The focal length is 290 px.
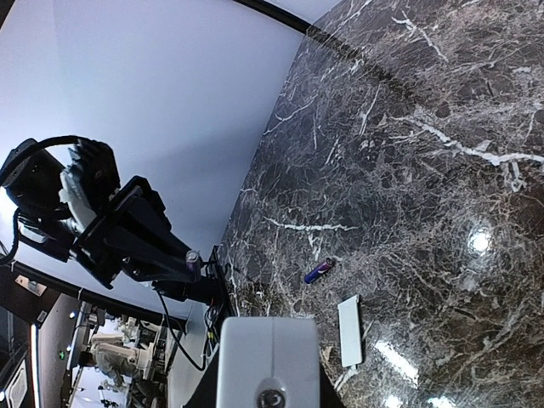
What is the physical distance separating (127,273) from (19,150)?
0.539 ft

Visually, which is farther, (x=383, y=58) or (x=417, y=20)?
(x=383, y=58)

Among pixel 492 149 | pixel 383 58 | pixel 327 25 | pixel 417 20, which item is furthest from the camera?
pixel 327 25

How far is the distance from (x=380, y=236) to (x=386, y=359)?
105 millimetres

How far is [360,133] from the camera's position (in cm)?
32.5

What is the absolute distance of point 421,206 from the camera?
0.21 m

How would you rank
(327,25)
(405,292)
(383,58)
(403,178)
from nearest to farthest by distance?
1. (405,292)
2. (403,178)
3. (383,58)
4. (327,25)

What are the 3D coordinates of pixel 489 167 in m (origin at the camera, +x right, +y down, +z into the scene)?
(0.152, -0.025, 0.155)

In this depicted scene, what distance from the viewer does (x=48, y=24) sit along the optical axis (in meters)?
0.59

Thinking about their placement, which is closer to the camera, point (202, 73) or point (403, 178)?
point (403, 178)

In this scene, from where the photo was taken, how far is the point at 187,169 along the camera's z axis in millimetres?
780

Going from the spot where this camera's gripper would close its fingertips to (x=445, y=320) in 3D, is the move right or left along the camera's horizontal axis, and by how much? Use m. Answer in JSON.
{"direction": "right", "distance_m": 0.116}

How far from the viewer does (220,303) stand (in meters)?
0.58

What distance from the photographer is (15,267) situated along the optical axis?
2.235ft

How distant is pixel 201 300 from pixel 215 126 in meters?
0.46

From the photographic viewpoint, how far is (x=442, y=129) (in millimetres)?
206

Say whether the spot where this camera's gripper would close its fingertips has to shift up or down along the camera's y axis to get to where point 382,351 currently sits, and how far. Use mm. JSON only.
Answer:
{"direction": "down", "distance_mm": 60}

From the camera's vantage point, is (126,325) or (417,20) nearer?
(417,20)

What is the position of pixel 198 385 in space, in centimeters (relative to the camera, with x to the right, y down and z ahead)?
(-1.7, 4.7, 6.5)

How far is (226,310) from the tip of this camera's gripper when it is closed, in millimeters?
496

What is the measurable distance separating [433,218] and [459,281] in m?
0.06

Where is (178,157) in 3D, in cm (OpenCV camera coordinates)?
(-23.3, -12.9, 76.9)

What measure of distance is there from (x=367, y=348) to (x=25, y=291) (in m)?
1.08

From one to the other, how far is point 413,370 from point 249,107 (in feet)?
2.46

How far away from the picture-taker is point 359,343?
212 mm

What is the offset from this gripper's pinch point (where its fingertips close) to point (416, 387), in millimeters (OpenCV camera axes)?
(100, 69, 55)

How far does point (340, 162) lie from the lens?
0.35 m
